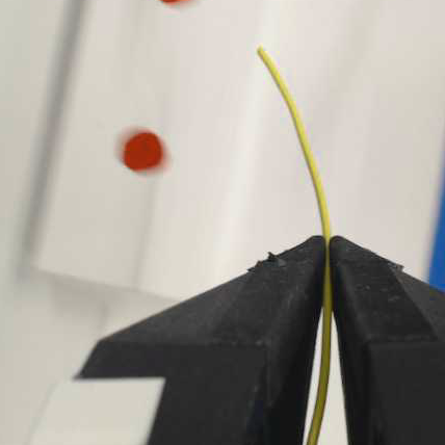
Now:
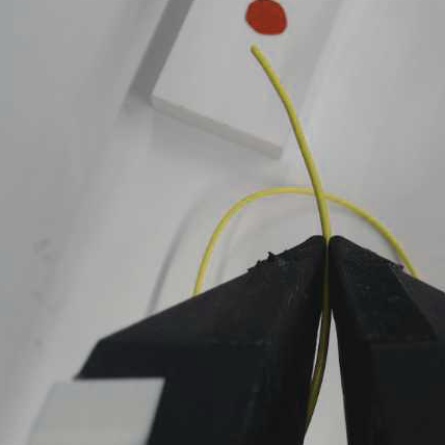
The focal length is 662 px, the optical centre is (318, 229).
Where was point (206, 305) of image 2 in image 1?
on the gripper
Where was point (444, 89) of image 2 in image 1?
[368, 179]
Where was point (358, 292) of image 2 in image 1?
on the gripper
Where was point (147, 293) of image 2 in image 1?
out of view
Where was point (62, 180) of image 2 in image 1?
out of view
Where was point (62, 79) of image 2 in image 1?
out of view
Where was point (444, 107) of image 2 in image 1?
[370, 200]
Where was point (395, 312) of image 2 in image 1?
on the gripper
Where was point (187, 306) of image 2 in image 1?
on the gripper
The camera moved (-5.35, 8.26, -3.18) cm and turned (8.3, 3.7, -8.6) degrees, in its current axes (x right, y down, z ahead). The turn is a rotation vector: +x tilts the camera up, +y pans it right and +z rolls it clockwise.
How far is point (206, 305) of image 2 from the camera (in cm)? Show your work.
Same point in image 1: it moves with the camera, so can't triangulate
Depth by eye ≈ 9.5 cm
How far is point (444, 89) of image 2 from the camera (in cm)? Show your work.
Same point in image 1: (368, 179)
Lens distortion: small
Without the rotation = (368, 179) rotated by (-8.3, -3.7, 8.6) degrees = (325, 280)
Parallax in y = 280 - 89 = 191 px
Pixels from centre = 280 - 229 = 51 px
Depth = (focal length · move down - pixels from centre · move ahead) / parallax = (662 · 8.26 - 51 · (-3.18)) / 191 = (5468.12 - (-162.18)) / 191 = 5630.3 / 191 = 29.5 cm
